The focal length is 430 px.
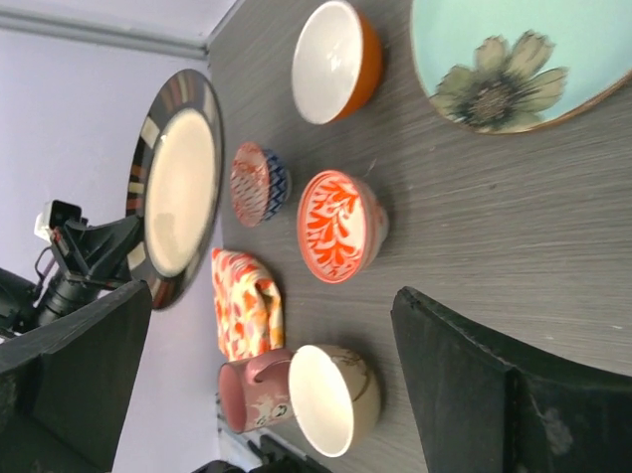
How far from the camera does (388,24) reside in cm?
43.6

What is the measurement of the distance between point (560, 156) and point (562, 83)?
0.048 metres

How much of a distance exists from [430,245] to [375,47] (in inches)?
7.56

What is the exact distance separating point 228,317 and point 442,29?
52.9 cm

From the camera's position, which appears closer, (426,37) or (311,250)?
(426,37)

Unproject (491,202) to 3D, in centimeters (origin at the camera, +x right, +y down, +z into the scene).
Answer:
(13.9, -2.7, 35.7)

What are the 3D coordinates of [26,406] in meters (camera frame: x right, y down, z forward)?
(-0.052, 0.031, 0.072)

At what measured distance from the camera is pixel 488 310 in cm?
36.4

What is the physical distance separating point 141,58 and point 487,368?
0.916 metres

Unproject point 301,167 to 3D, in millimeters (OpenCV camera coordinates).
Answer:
(-21, -92, 580)

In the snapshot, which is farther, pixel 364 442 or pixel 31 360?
pixel 364 442

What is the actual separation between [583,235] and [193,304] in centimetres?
72.2

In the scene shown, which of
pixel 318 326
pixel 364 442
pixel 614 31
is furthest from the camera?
pixel 318 326

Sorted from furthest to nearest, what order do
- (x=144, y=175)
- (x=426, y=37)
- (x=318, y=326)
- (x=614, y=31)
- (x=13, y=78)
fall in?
(x=13, y=78)
(x=318, y=326)
(x=144, y=175)
(x=426, y=37)
(x=614, y=31)

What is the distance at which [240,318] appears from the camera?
0.673m

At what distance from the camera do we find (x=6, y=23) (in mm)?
684

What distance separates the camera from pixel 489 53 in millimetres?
342

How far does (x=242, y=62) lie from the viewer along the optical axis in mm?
710

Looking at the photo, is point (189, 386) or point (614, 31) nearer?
point (614, 31)

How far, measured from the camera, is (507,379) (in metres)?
0.079

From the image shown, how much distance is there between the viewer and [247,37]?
0.692 m

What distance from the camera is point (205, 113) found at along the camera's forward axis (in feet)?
1.180

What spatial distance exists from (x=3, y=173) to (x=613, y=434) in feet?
2.816
